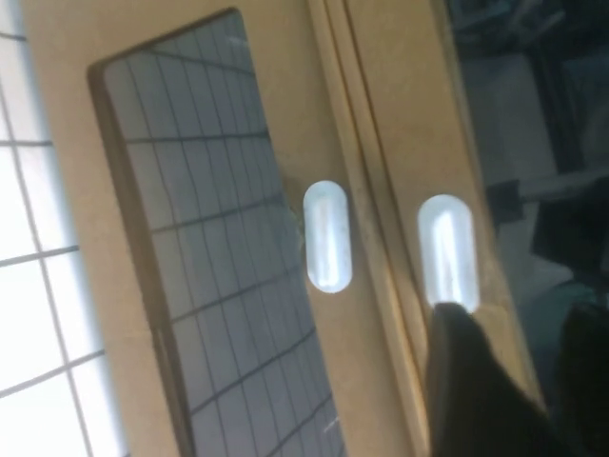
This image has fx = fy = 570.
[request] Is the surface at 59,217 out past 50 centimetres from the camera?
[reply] no
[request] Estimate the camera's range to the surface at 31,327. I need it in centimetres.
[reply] 24.7 centimetres
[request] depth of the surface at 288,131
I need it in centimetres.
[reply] 21.1 centimetres
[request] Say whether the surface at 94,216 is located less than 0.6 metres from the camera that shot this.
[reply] yes
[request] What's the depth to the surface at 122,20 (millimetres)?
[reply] 240 millimetres
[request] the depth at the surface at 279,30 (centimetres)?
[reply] 20.8 centimetres
